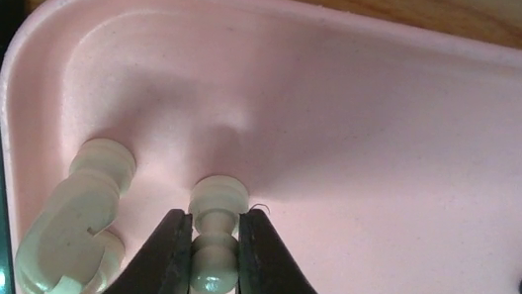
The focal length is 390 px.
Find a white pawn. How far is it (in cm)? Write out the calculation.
Location: (218, 202)
Endpoints: (205, 293), (223, 175)
Apparent size = √((223 - 205)² + (293 - 175)²) = 119 px
True size ≈ 2.9 cm
Distance from the camera = focal length × true size / apparent size = 390 × 2.9 / 119 = 9.5 cm
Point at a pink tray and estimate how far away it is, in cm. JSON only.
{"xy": [379, 134], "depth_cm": 9.2}
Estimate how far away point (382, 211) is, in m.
0.103
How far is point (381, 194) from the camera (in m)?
0.100
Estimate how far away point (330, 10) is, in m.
0.070
